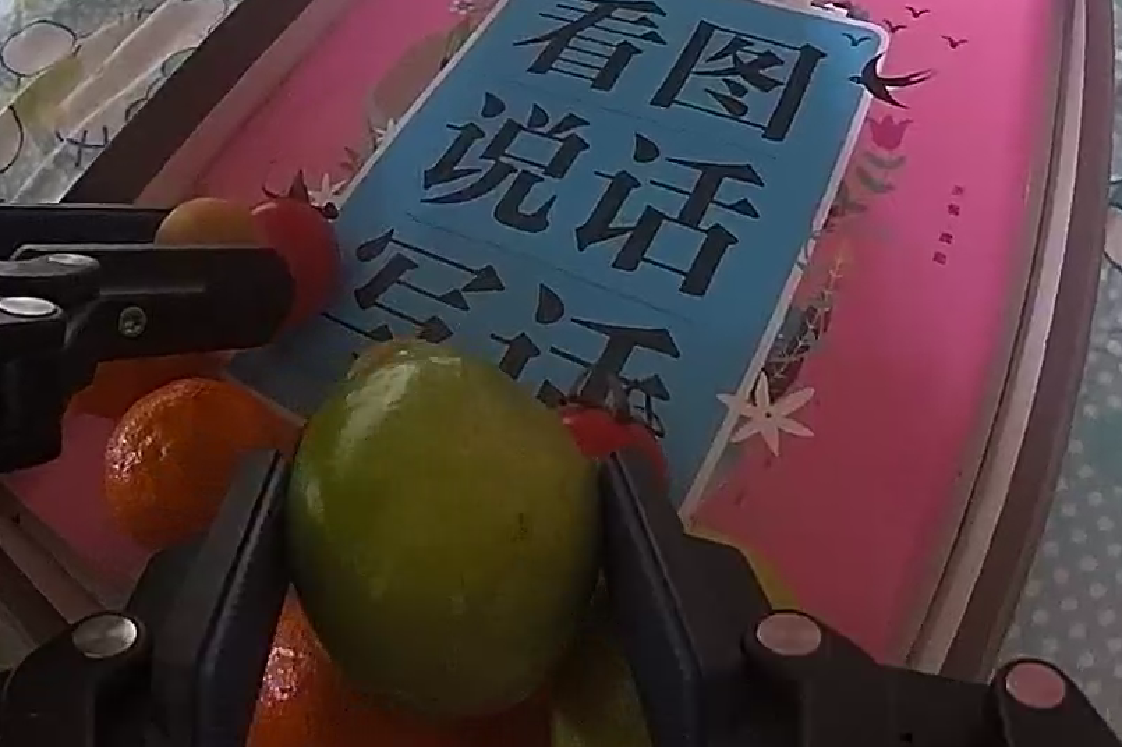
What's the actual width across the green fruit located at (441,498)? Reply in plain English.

The green fruit located at (441,498): about 4.0 cm.

